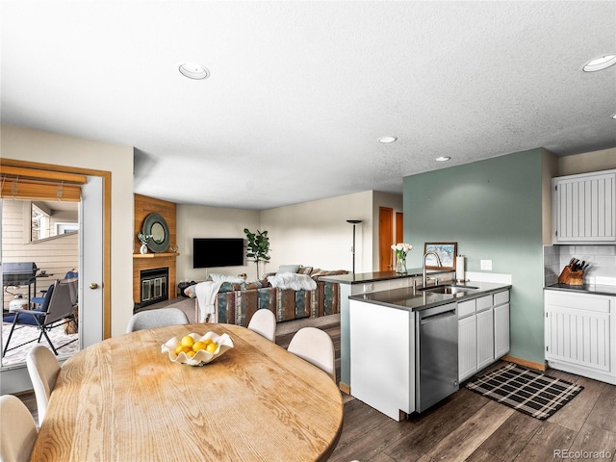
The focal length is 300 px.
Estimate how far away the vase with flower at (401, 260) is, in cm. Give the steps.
Opposite edges: (398, 242), (403, 274)
Actual size ≈ 36.5 cm
Size in pixels = sqrt((403 - 398)^2 + (274 - 242)^2) = 32 px
Distance = focal length * actual size / size in pixels = 300 * 36.5 / 32 = 342.2 cm
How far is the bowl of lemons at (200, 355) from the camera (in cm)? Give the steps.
Opposite edges: (161, 352), (233, 346)
Actual size ≈ 36.8 cm
Size in pixels = sqrt((233 - 161)^2 + (352 - 346)^2) = 72 px
Distance = focal length * actual size / size in pixels = 300 * 36.8 / 72 = 153.3 cm
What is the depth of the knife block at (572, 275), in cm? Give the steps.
Opposite edges: (558, 278), (584, 278)
Actual size ≈ 28.9 cm
Size in pixels = 584 - 558 = 26 px
Distance = focal length * actual size / size in pixels = 300 * 28.9 / 26 = 333.5 cm
